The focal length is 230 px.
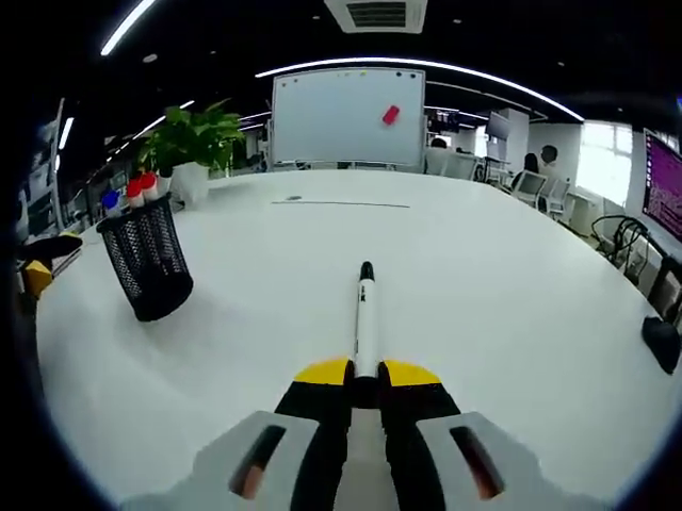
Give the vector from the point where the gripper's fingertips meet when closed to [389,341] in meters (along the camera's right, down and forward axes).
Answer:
(0.011, 0.001, 0.019)

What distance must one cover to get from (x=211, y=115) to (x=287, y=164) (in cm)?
84.4

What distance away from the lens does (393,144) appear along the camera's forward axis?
117.6cm

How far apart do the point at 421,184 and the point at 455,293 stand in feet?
1.913

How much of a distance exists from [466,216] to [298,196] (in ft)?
1.239

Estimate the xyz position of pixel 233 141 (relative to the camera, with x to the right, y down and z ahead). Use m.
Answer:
(-0.438, -0.418, 0.626)

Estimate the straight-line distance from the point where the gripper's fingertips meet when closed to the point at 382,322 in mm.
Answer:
37

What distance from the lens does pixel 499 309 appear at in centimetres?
17.0

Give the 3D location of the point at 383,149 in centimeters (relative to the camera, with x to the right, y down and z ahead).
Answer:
(14.9, -64.1, 120.0)

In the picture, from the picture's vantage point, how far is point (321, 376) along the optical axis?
8.8 centimetres

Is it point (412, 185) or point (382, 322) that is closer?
point (382, 322)

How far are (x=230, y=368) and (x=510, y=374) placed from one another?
186 millimetres

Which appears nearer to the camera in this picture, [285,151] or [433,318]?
[433,318]

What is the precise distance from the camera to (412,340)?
14.7cm

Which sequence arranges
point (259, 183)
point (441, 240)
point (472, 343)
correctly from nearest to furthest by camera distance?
point (472, 343) → point (441, 240) → point (259, 183)

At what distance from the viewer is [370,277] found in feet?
0.646

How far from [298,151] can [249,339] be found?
1.380 m

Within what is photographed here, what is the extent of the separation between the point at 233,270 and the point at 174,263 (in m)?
0.073

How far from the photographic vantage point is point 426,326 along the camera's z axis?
6.23 inches

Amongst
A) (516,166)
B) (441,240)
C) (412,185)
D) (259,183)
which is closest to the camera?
(441,240)

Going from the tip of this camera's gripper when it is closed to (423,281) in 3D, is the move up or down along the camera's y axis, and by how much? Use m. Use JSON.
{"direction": "up", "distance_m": 0.033}

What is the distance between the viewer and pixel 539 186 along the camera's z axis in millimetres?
2219

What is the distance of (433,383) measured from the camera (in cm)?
7.5

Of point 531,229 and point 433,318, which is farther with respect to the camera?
point 531,229

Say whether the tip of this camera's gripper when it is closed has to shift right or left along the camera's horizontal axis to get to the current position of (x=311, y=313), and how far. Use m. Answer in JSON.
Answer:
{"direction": "left", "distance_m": 0.047}

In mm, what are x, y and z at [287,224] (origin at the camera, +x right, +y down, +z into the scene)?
(-115, -57, 352)

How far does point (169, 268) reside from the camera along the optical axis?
6.01 inches
